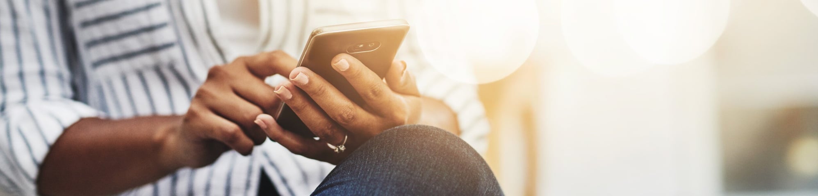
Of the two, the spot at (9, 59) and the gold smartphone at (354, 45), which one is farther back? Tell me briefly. The spot at (9, 59), by depth.
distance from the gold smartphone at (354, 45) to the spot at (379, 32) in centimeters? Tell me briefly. Just about 2.4 centimeters.
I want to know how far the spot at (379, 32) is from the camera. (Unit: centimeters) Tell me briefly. The depth is 37.1 centimeters.
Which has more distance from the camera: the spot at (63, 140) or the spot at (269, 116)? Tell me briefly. The spot at (63, 140) is more distant.
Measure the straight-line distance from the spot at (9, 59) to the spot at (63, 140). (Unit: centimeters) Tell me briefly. Roughly 12.6 centimeters in a straight line.
